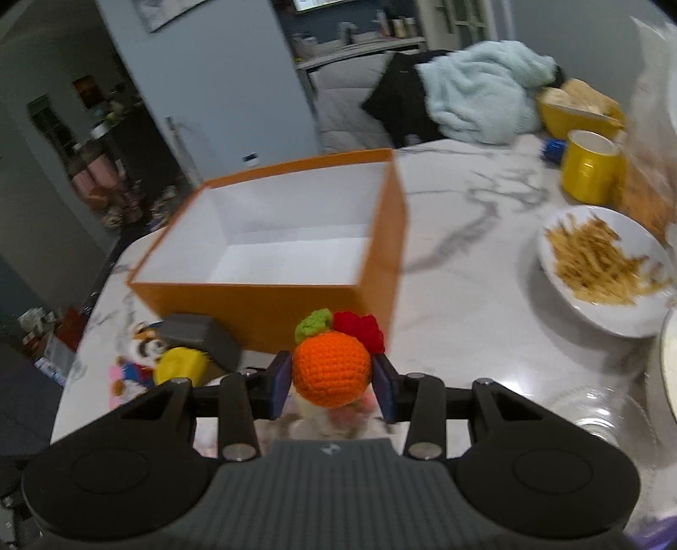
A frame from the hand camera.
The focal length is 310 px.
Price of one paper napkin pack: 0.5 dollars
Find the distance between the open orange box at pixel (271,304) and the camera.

25.6 cm

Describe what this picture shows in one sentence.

A black gripper is over a white marbled table with an open box, small toys, a mug and a plate of food, in a room with grey-blue walls.

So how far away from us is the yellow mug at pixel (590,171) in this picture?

29.7 cm

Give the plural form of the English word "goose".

The plural of "goose" is "geese".

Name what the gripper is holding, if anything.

An orange crocheted ball with green and red pieces on top.

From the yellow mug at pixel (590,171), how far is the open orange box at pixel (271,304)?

42.9 cm

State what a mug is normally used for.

A mug is normally used for drinking hot drinks such as tea or coffee.

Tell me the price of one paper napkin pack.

One paper napkin pack costs 0.5 dollars.

